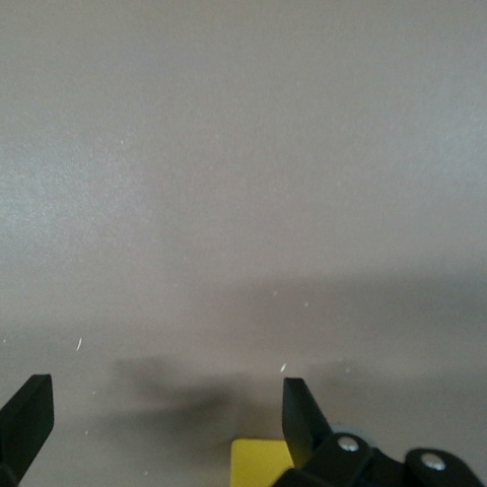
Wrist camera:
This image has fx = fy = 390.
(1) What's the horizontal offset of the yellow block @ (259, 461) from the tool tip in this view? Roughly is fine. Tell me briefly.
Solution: Something like 37 mm to the right.
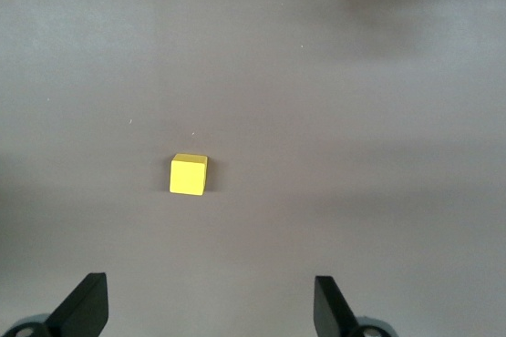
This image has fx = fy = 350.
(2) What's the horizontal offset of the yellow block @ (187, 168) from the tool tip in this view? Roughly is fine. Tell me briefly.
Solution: Something like 60 mm to the left.
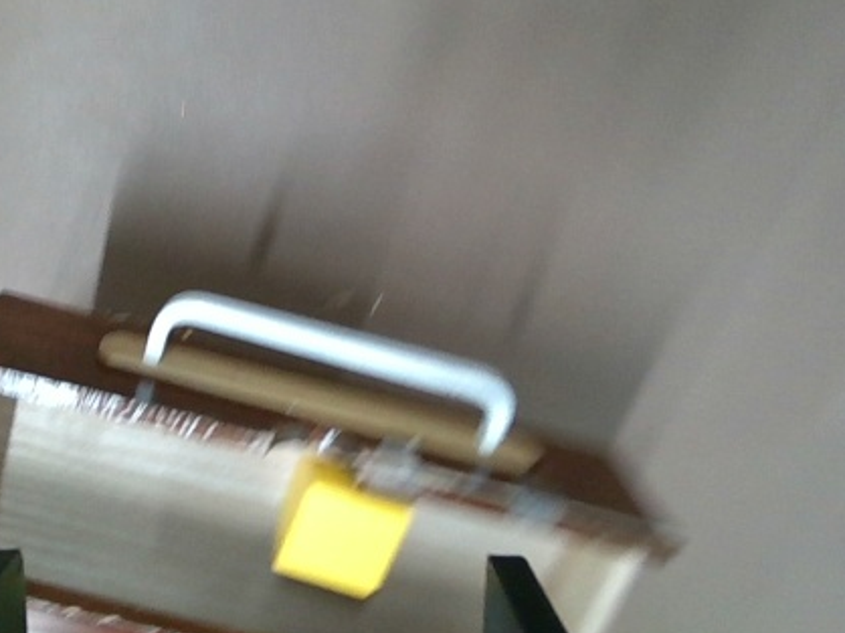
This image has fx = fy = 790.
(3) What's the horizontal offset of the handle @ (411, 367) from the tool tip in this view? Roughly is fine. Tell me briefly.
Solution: Something like 55 mm to the right.
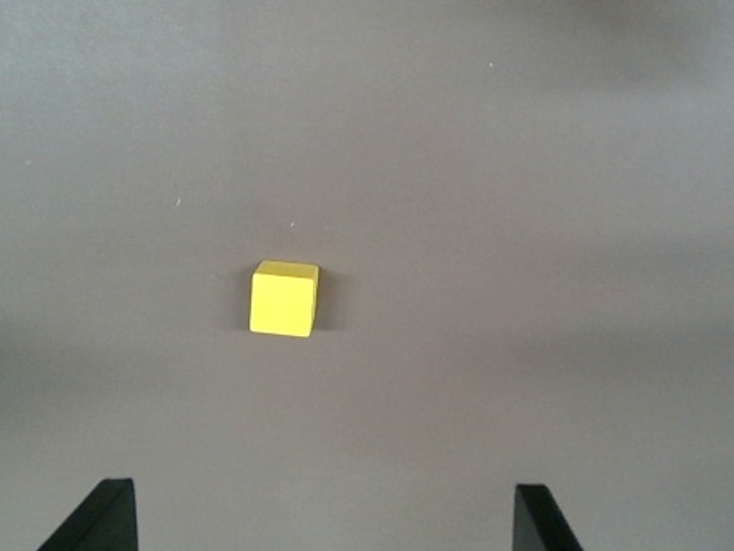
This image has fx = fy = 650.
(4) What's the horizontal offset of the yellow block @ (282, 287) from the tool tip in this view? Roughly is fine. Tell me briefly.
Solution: Something like 60 mm to the left.
